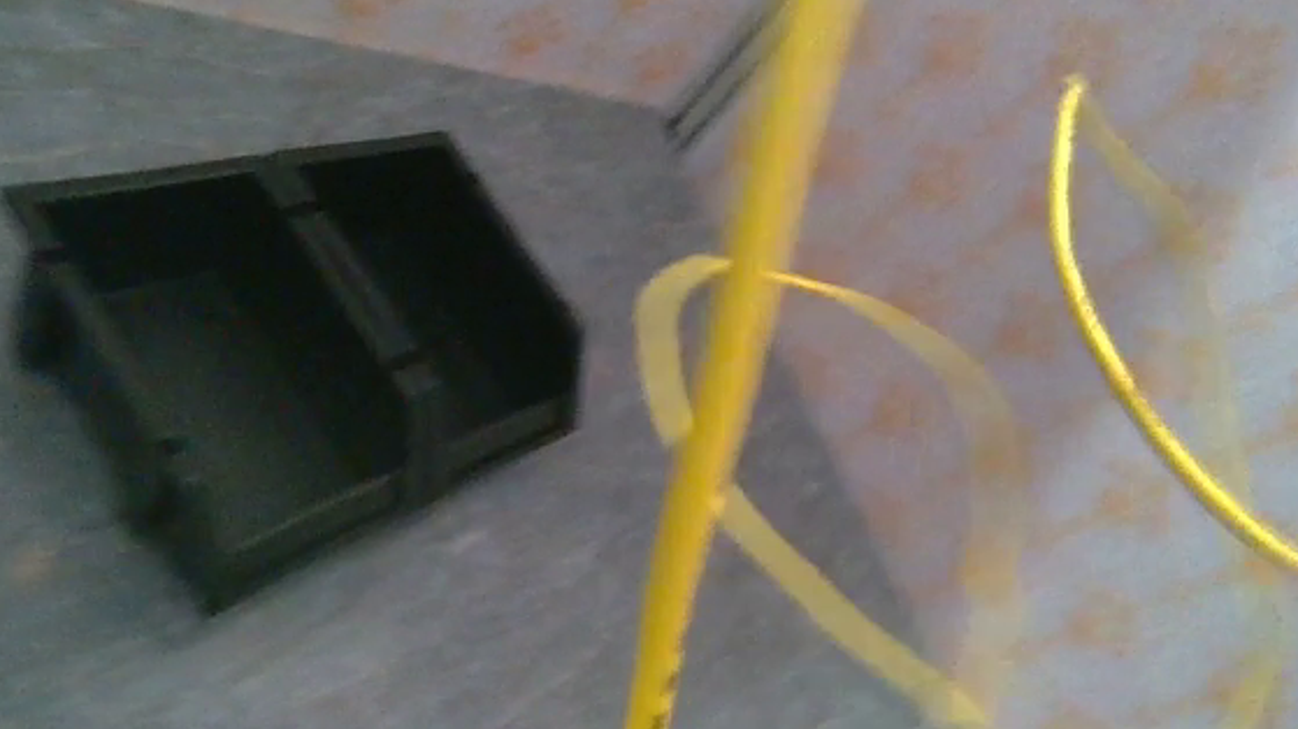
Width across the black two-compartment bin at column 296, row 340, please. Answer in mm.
238 millimeters.
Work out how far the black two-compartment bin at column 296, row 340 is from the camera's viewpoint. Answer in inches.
18.0 inches.
